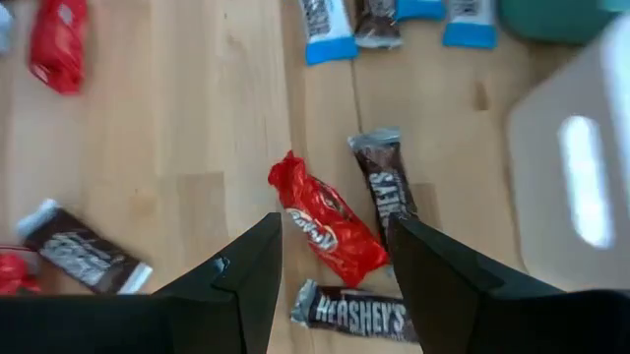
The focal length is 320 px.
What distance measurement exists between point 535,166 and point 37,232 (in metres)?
0.281

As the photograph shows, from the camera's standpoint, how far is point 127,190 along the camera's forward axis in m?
0.199

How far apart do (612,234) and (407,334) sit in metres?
0.107

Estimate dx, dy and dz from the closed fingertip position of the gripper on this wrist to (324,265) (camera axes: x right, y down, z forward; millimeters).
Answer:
(-4, 36, 84)

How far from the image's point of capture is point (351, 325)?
17.8 cm

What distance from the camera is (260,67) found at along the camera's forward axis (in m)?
0.212

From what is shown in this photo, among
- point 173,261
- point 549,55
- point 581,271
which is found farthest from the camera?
point 549,55

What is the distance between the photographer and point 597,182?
5.32 inches

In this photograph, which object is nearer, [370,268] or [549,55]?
[370,268]

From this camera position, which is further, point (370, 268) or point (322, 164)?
point (322, 164)

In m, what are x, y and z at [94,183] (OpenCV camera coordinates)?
(-0.137, 0.005, 0.200)

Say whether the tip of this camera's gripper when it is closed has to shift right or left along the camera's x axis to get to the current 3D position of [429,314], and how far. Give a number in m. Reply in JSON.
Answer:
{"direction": "right", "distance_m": 0.019}

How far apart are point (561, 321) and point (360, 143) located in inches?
6.13

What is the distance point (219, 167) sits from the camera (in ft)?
0.662

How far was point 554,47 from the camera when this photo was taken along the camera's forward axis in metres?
0.214

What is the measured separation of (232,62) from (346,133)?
0.289 ft

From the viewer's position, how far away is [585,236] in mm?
143

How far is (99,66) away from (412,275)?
0.757 ft

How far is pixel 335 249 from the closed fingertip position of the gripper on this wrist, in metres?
0.071

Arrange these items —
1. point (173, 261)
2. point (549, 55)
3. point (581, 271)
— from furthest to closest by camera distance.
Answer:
point (549, 55) → point (173, 261) → point (581, 271)

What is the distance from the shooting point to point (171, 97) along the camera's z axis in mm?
208

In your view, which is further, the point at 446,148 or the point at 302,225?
the point at 446,148

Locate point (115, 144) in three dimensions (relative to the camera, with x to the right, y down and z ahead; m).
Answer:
(-0.126, -0.020, 0.203)

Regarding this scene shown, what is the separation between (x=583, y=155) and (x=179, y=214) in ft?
0.696

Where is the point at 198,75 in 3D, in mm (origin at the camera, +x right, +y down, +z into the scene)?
(-76, -66, 211)

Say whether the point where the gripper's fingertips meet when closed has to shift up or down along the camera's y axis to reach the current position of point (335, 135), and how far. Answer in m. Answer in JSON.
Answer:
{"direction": "up", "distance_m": 0.044}

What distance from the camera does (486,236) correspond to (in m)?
0.197
